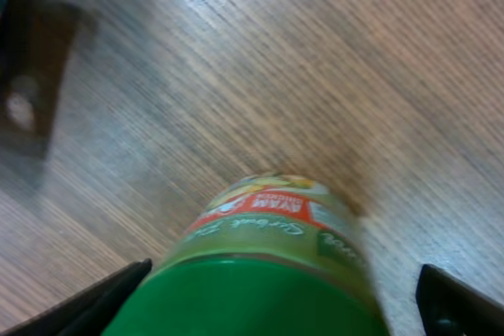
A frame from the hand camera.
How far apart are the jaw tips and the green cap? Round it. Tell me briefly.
Around 4cm, I'd say.

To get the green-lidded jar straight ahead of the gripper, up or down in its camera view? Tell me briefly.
Up, in its own frame.

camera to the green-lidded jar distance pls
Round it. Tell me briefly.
Close to 6cm.

